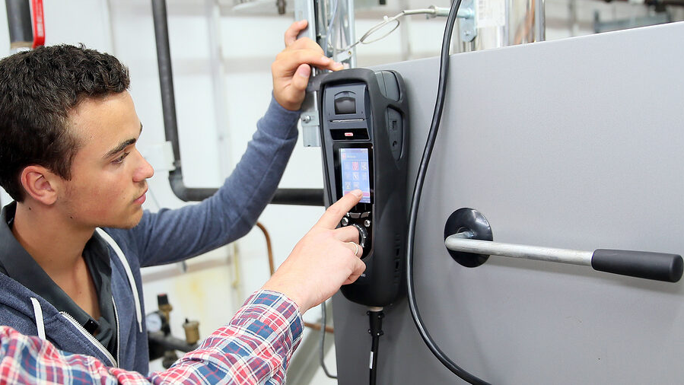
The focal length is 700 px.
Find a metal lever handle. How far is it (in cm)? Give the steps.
Pixel: (607, 262)
Endpoints: (445, 233), (681, 271)
Apparent size = √((681 - 445)² + (271 - 233)²) = 239 px
Real size ≈ 24.7 cm
Distance = focal length × real size / apparent size = 700 × 24.7 / 239 = 72.3 cm
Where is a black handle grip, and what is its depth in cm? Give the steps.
Pixel: (639, 264)
Endpoints: (593, 259), (681, 268)
Apparent size = √((681 - 593)² + (268 - 259)²) = 88 px
Real size ≈ 8.4 cm
Distance = focal length × real size / apparent size = 700 × 8.4 / 88 = 66.8 cm
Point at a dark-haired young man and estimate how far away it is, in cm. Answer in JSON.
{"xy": [100, 198], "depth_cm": 102.0}
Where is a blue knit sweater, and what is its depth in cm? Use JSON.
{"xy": [138, 252], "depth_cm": 124.5}
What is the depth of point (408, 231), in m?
0.86
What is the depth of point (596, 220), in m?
0.71
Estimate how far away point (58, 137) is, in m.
0.99
